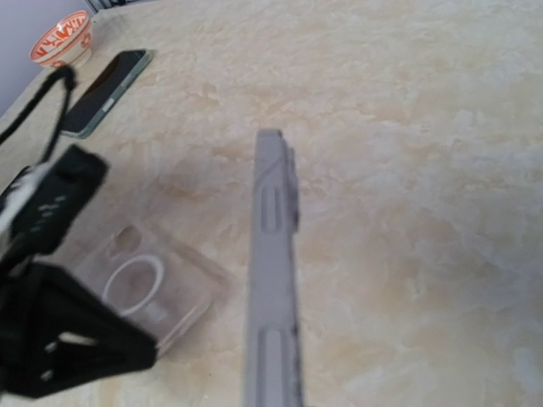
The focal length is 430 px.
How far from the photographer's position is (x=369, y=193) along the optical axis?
0.301m

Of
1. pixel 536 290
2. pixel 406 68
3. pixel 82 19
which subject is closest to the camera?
pixel 536 290

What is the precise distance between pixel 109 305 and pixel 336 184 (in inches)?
7.89

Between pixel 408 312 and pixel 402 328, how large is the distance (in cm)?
1.0

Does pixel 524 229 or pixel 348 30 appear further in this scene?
pixel 348 30

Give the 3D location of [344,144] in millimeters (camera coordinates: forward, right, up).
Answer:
(335, 61, 46)

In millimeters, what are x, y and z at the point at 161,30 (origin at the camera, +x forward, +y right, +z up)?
(594, -154, 252)

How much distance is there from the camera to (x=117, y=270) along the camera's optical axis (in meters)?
0.348

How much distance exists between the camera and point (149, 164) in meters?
0.417

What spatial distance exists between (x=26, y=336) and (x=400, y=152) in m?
0.269

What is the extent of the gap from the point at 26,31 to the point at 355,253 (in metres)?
0.744

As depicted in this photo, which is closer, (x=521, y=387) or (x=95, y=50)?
(x=521, y=387)

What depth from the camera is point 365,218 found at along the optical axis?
291mm

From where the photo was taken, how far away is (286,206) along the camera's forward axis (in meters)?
0.099

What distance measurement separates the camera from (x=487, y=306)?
0.226 meters

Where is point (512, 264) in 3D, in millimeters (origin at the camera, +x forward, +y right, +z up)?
(233, 144, -36)

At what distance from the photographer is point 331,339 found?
9.90 inches

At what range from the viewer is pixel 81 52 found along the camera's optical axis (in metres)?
0.614

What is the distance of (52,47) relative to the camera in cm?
64.6

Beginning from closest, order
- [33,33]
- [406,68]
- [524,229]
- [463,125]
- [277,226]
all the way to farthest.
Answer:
[277,226], [524,229], [463,125], [406,68], [33,33]

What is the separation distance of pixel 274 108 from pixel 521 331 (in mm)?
273

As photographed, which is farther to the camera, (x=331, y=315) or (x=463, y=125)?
(x=463, y=125)

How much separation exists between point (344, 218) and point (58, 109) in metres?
0.477
